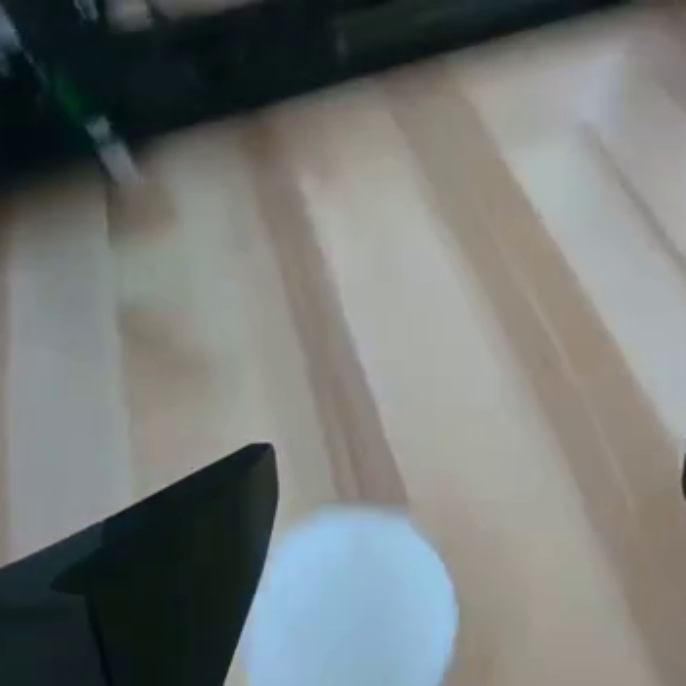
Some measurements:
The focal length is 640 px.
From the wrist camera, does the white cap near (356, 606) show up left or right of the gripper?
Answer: left
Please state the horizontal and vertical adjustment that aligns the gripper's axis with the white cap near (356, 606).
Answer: left: 24 mm / down: 46 mm
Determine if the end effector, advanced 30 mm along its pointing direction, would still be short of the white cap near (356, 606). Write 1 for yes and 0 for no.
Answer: 0
